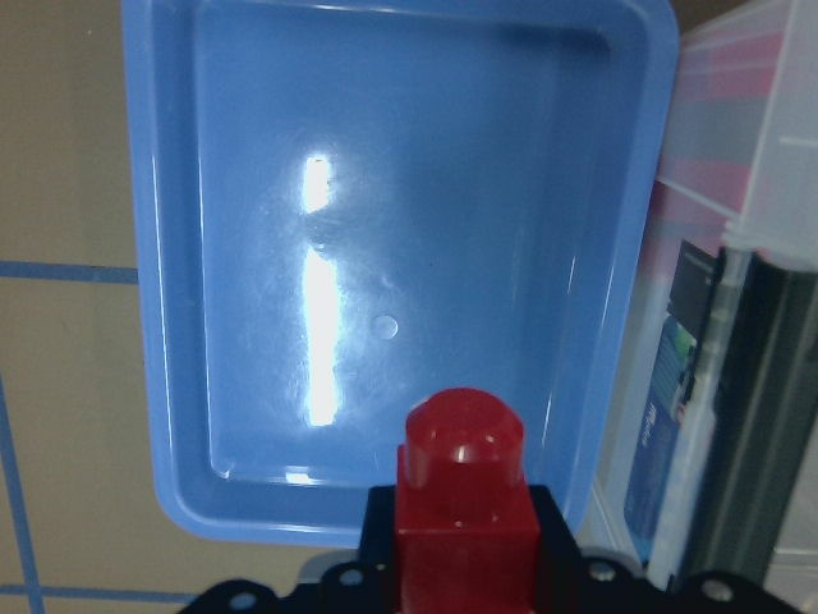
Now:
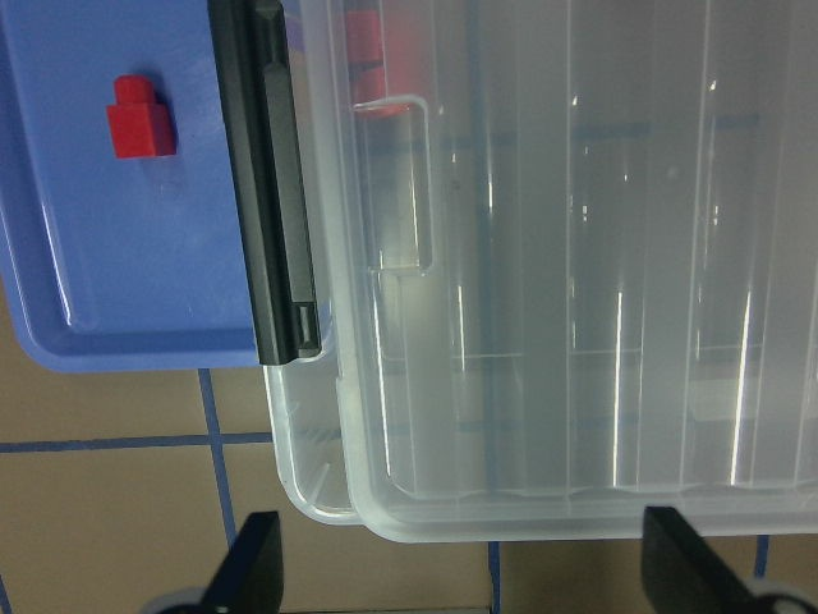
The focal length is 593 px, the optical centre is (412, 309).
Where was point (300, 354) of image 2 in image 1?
out of view
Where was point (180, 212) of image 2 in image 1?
[390, 353]
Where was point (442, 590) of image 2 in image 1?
out of view
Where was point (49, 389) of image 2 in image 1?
[169, 533]
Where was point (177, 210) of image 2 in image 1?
[386, 349]
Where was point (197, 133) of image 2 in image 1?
[435, 261]
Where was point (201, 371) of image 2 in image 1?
hidden
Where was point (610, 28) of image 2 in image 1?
out of view
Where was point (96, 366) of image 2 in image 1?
[254, 531]
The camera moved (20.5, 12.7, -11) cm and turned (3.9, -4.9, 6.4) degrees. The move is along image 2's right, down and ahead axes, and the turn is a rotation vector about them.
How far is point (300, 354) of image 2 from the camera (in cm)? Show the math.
Same point in image 1: out of view, so can't triangulate
Depth by eye ~ 31.7 cm
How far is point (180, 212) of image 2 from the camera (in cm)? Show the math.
Same point in image 1: (390, 353)
Lens distortion: small
Corrected for the turn = (390, 353) rotated by (-3.9, 4.9, -6.4) degrees = (448, 393)
Disparity in x = 448 - 180 = 268 px
Pixels from centre = 448 - 412 = 36 px
Depth = (focal length * move right - pixels from centre * move ahead) / disparity = (593 * 20.5 - 36 * (-11)) / 268 = (12156.5 - (-396)) / 268 = 12552.5 / 268 = 46.8 cm
